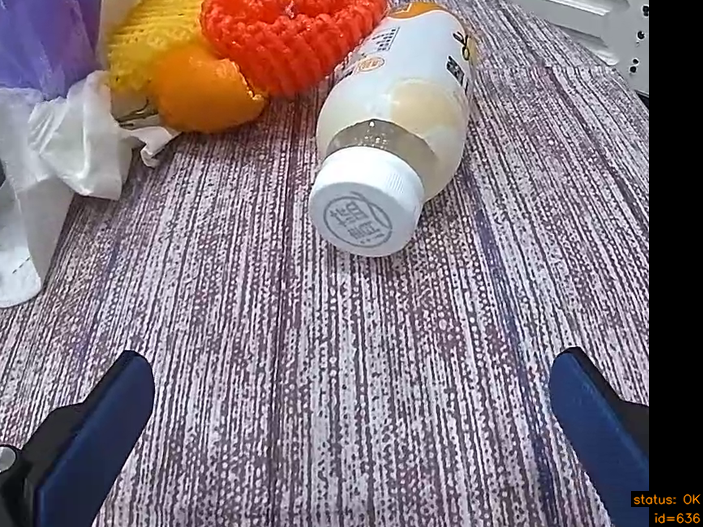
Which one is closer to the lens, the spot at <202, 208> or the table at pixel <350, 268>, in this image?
table at pixel <350, 268>
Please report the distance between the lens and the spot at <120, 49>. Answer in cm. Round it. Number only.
23
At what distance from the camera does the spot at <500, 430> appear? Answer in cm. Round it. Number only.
15
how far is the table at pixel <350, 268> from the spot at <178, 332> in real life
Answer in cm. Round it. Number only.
7
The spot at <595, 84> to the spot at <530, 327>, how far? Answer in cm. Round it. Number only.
19
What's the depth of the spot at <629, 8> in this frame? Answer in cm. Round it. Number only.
43
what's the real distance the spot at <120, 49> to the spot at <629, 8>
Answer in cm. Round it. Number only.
52
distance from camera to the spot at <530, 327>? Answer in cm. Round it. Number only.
17
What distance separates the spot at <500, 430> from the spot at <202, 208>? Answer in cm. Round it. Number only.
16
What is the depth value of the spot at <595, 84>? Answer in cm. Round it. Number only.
27
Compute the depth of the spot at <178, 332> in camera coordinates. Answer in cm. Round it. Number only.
19
